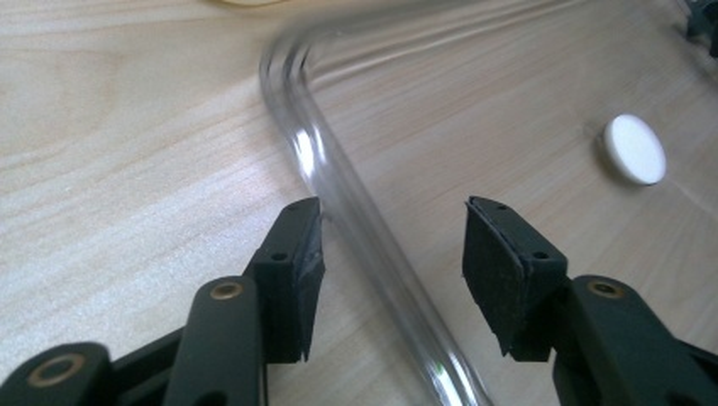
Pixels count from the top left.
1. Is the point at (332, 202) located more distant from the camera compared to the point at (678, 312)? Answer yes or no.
No.
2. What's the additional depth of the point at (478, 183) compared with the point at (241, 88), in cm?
Approximately 2.3 centimeters.
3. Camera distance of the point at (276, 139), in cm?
Approximately 12.3 centimeters.
